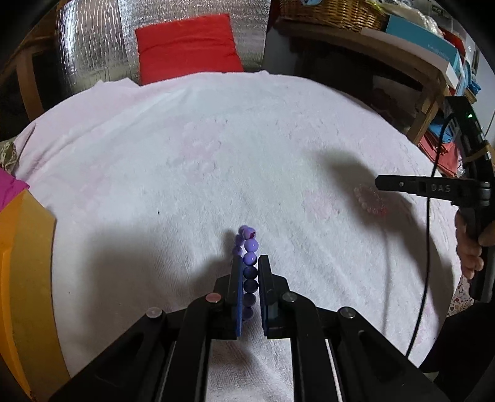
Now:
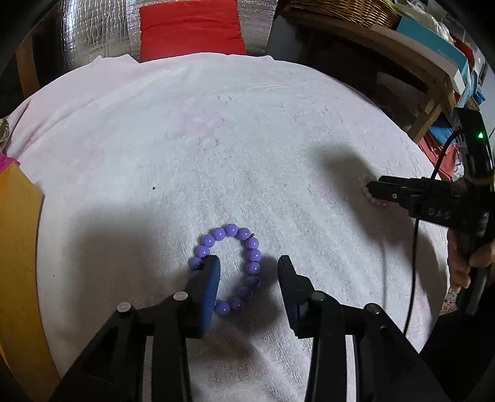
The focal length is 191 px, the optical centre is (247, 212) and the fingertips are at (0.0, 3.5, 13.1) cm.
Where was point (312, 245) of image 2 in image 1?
[305, 259]
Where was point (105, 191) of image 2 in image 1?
[114, 216]
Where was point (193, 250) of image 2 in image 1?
[195, 268]
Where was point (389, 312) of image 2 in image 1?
[388, 319]
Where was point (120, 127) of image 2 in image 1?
[124, 153]
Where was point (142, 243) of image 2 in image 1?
[150, 262]
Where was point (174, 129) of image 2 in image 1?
[174, 155]
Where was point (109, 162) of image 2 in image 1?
[115, 188]
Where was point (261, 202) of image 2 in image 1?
[257, 221]
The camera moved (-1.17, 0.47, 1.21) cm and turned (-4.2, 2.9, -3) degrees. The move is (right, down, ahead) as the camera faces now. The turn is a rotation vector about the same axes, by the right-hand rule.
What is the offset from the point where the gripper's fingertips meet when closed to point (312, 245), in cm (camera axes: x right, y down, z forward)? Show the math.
In image 1: (305, 259)
Lens distortion: small
Without the rotation = (305, 259) rotated by (4.2, -2.9, 3) degrees = (292, 246)
Parallax in x = 292 - 312 = -20 px
Pixels from centre = 292 - 247 = 45 px
Depth = (focal length * move right - pixels from centre * move ahead) / parallax = (191 * (-1.17) - 45 * 1.21) / (-20) = (-223.47 - 54.45) / (-20) = -277.92 / (-20) = 13.9 cm
Right of the camera: about 4.9 cm
Down from the camera: about 2.5 cm
From the fingertips = (right, down, depth) - fingertips = (4.9, 2.5, 13.9) - (0.0, 3.5, 13.1) = (4.9, -1.0, 0.8) cm
Between the fingers? maybe
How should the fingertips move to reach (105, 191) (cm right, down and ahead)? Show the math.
In image 1: (114, 216)
Lens distortion: too large to triangulate
Depth: about 14.7 cm
Right of the camera: about -13.7 cm
Down from the camera: about -2.1 cm
From the fingertips = (right, down, depth) - fingertips = (-13.7, -2.1, 14.7) - (0.0, 3.5, 13.1) = (-13.7, -5.6, 1.6) cm
Between the fingers? no
